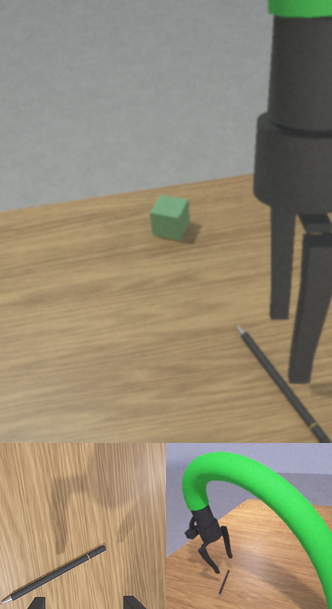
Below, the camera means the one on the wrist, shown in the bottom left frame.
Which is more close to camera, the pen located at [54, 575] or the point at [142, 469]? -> the pen located at [54, 575]
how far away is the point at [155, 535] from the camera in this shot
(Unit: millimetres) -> 221 mm
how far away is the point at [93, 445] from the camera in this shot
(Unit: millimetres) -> 182 mm
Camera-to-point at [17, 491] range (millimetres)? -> 158 mm
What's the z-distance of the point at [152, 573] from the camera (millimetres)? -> 225 mm
